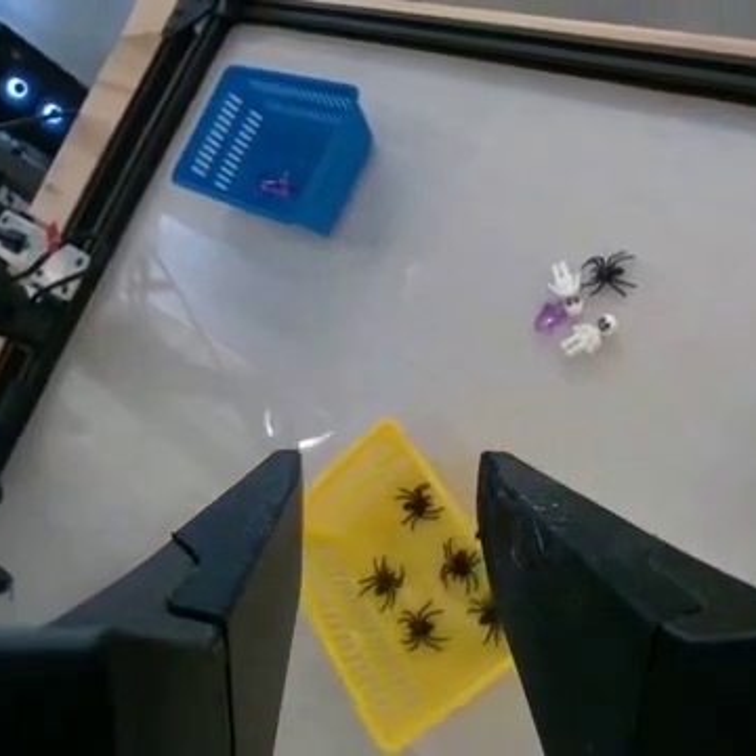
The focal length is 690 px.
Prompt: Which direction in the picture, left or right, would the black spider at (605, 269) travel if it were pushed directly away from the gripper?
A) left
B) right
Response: B

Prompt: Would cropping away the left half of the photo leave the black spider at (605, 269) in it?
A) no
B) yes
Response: B

